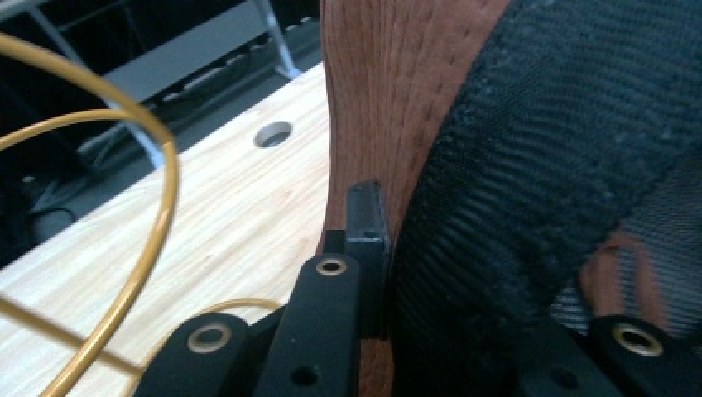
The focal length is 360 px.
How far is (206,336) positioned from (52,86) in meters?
2.01

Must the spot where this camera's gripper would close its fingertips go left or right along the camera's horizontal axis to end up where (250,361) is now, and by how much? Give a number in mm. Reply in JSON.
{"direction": "left", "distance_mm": 27}

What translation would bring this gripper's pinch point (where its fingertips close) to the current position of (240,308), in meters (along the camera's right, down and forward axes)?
(-0.099, 0.082, 0.179)

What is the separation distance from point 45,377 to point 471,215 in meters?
0.39

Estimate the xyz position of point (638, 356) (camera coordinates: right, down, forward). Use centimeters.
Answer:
(4.4, 2.4, 5.5)

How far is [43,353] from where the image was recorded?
315 millimetres

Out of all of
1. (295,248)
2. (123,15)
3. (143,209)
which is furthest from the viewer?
(123,15)

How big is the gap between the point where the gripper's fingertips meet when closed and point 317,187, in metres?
0.26

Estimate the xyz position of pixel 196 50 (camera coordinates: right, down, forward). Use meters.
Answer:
(-0.706, -0.678, 1.629)

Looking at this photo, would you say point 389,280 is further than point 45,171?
No

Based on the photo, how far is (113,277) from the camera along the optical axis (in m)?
0.36

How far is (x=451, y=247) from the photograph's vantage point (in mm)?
65

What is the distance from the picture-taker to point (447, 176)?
0.07 m

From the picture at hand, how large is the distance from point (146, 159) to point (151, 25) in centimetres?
60.9

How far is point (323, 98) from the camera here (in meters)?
0.48

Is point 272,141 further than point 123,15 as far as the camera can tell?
No

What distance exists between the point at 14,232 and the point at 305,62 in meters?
1.47

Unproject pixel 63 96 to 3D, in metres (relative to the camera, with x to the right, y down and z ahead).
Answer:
(-1.274, -0.454, 1.580)

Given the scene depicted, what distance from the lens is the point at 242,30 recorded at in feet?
5.53

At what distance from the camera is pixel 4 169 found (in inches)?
61.99

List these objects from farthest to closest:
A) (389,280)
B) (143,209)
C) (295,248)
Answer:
(143,209)
(295,248)
(389,280)

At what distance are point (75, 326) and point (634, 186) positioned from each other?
41.8 cm

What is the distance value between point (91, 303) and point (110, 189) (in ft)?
4.83

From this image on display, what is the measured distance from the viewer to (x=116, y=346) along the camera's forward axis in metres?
0.30

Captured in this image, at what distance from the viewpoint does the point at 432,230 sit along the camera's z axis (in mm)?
71

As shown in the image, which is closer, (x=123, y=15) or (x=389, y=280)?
(x=389, y=280)

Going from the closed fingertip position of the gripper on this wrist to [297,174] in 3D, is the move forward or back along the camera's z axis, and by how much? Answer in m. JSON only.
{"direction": "forward", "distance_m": 0.275}
